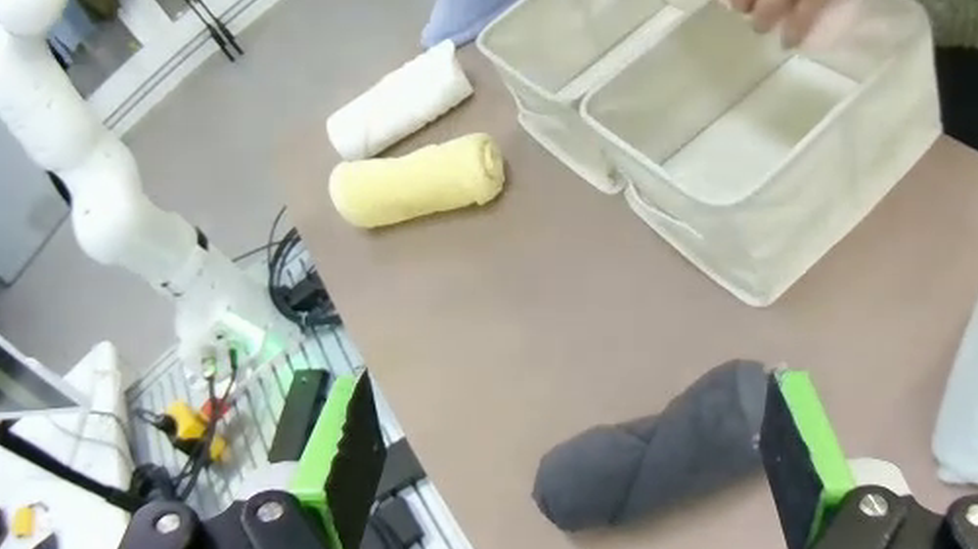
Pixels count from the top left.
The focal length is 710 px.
Where the dark grey roll at (619, 473) is the reference, is the yellow roll at (452, 174) right or left of it in the photo? Answer: Left
Okay, so there's the dark grey roll at (619, 473). Is the yellow roll at (452, 174) farther from the camera than that, or closer? Answer: Farther
Picture-wise, is the yellow roll at (452, 174) up or down from the dark grey roll at (619, 473)? Answer: Up
Can you tell me if the yellow roll at (452, 174) is narrow enough for a gripper that opens to 4 inches? Yes or no? Answer: Yes
